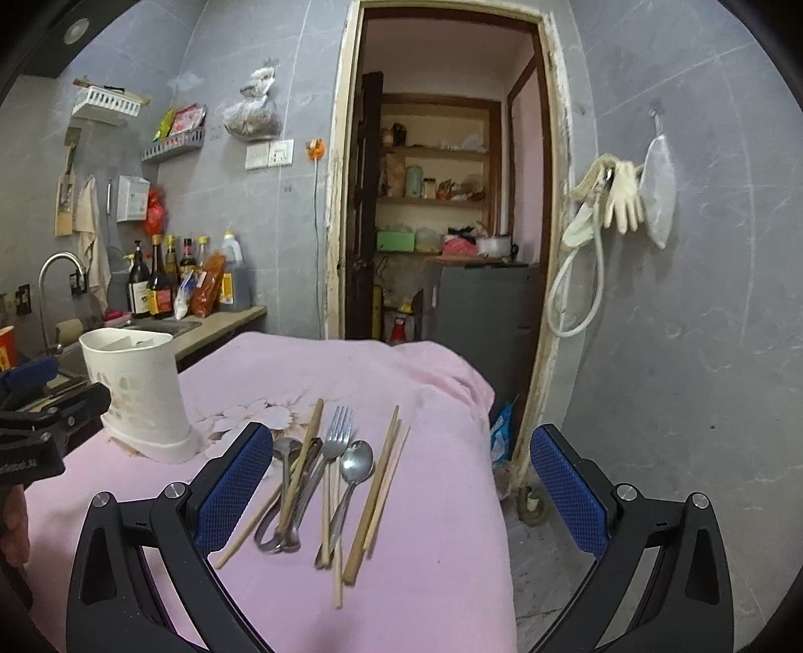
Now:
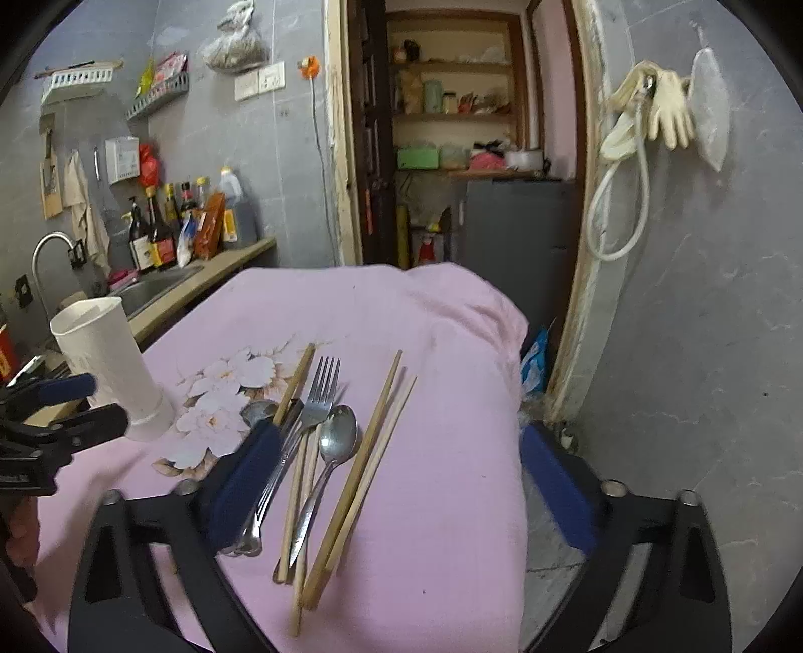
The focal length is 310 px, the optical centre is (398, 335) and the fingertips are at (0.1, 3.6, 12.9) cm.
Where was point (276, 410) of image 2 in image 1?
[301, 447]
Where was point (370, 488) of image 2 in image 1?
[387, 499]
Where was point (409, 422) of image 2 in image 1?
[409, 456]
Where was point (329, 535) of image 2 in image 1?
[361, 531]
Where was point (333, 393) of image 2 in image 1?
[348, 433]
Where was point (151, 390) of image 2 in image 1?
[184, 419]
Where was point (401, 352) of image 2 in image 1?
[398, 407]
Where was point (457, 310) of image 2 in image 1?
[438, 377]
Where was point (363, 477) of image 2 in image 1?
[381, 491]
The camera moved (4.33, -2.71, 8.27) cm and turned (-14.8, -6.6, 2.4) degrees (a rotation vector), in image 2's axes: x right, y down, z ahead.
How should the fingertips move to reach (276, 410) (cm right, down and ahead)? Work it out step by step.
In image 1: (301, 447)
Lens distortion: small
Without the rotation = (301, 447) rotated by (14.8, 6.6, -2.4) degrees = (346, 364)
Shift in x = 346 − 276 = 70 px
Pixels from centre = 346 − 398 = -52 px
Depth = (focal length × move right − pixels from centre × move ahead) ÷ shift = (310 × 4.33 − (-52) × 8.27) ÷ 70 = (1342.3 − (-430.04)) ÷ 70 = 1772.34 ÷ 70 = 25.3 cm
Right of the camera ≈ -10.8 cm
Down from the camera ≈ 6.7 cm
From the fingertips = (right, down, depth) − fingertips = (-10.8, 6.7, 25.3) − (0.1, 3.6, 12.9) = (-10.9, 3.1, 12.4) cm
Would the fingertips close on that exact spot? no
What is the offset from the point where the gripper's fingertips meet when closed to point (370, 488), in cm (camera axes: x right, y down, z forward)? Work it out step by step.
In image 1: (387, 499)
Lens distortion: too large to triangulate
Estimated depth ≈ 19.1 cm
Right of the camera ≈ -1.9 cm
Down from the camera ≈ 10.4 cm
From the fingertips = (right, down, depth) − fingertips = (-1.9, 10.4, 19.1) − (0.1, 3.6, 12.9) = (-2.0, 6.8, 6.2) cm
Would the fingertips close on that exact spot? no
